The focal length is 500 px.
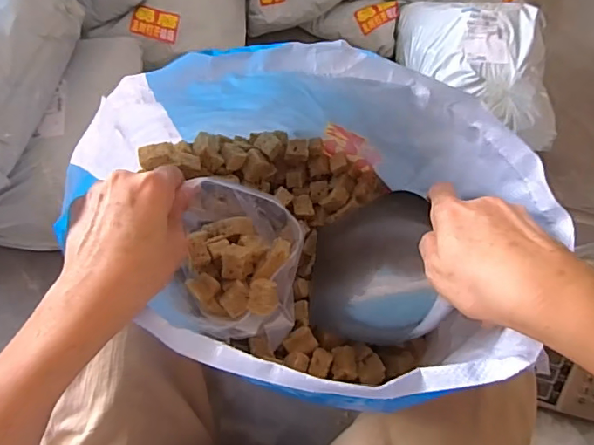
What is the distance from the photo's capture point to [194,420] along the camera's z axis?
1.637 ft

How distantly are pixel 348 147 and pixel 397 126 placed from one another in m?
0.105

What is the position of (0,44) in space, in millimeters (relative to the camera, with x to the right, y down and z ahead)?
(-419, -249, 683)

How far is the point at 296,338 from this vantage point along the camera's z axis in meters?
0.436

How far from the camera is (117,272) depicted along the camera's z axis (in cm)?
29.6

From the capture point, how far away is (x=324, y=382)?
0.304 metres

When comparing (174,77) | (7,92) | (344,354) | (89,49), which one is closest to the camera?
(174,77)

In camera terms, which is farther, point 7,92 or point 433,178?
point 7,92

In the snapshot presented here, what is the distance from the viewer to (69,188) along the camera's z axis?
0.321 meters

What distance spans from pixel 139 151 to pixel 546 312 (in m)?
0.336

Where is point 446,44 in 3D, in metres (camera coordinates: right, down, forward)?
(0.260, -0.315, 0.966)

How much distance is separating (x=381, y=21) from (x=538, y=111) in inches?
13.63

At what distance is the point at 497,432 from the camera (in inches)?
18.01

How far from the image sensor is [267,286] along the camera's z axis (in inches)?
14.84

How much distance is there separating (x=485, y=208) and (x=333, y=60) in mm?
140

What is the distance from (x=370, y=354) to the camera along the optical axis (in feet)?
1.464

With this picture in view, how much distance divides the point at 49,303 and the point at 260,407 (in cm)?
60.8

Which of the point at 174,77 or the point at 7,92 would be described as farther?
the point at 7,92

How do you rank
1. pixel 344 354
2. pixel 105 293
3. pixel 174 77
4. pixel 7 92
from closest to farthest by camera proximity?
pixel 105 293, pixel 174 77, pixel 344 354, pixel 7 92

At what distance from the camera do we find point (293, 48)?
347mm

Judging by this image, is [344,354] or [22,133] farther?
[22,133]

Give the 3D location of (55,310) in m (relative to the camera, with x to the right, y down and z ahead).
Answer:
(-0.149, 0.054, 0.289)

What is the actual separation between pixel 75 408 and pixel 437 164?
38.8 cm
